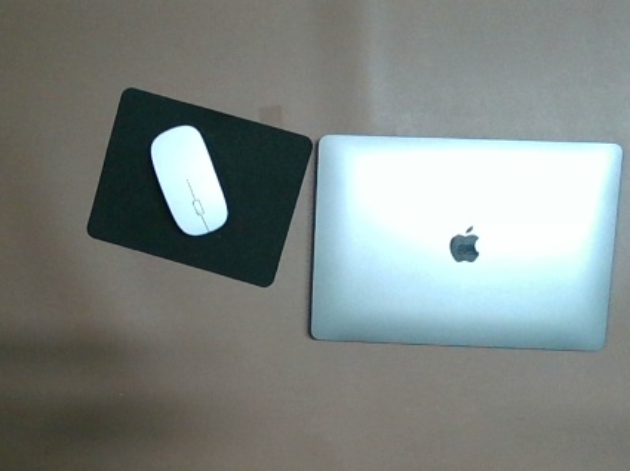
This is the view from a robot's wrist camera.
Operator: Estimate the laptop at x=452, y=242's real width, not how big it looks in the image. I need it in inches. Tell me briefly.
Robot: roughly 8.2 inches
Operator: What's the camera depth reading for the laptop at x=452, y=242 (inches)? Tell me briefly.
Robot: 23.1 inches or so.
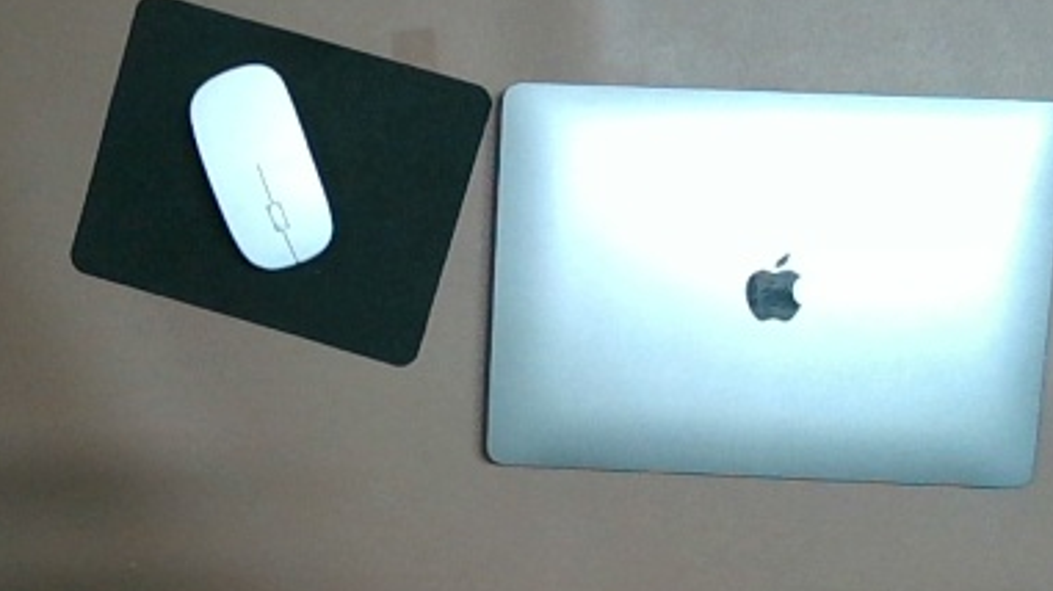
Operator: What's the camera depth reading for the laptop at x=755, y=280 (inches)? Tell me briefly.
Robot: 23.1 inches or so.
